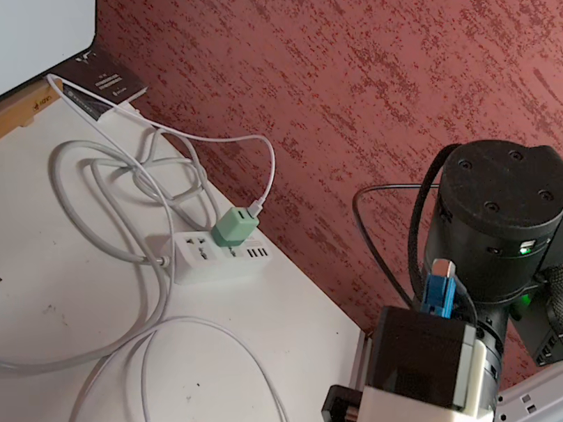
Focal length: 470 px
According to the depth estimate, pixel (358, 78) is 701 mm from the camera.
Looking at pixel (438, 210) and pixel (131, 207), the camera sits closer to pixel (438, 210).
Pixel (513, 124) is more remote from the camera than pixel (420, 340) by 507 mm.
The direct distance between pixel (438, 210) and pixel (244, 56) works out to 563 mm.
